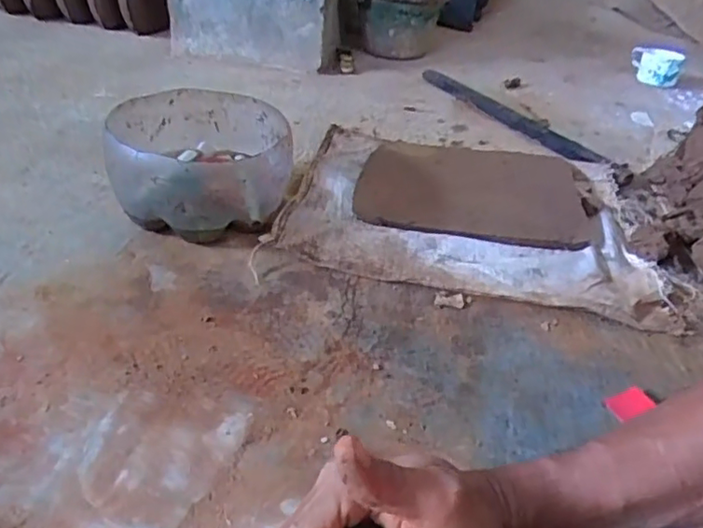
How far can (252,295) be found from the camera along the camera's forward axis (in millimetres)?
692

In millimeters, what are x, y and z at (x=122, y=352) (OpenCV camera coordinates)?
(-232, 89, 600)

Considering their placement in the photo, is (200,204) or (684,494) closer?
(684,494)

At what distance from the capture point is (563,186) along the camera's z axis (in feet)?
3.13

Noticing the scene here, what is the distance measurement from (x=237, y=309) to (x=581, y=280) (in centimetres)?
43.5

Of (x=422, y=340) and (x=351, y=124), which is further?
(x=351, y=124)

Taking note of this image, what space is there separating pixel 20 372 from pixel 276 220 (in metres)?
0.36

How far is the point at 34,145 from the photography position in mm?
930

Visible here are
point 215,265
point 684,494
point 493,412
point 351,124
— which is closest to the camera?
point 684,494

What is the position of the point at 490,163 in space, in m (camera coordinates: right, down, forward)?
(0.228, -0.164, 0.972)

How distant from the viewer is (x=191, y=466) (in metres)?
0.51

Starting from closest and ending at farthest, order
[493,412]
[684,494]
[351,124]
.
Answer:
1. [684,494]
2. [493,412]
3. [351,124]

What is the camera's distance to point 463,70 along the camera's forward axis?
52.60 inches

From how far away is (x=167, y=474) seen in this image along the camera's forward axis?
1.646 ft

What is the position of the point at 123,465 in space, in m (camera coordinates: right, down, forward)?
(-0.193, 0.171, 0.502)

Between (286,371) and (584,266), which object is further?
(584,266)

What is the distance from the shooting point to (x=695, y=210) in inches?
35.04

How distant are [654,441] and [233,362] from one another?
0.40 meters

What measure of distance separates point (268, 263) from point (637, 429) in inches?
19.11

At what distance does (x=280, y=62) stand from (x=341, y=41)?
0.709 ft

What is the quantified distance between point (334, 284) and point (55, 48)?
0.97 m

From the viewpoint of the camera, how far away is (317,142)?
3.489ft

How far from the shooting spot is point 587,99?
136.2 centimetres
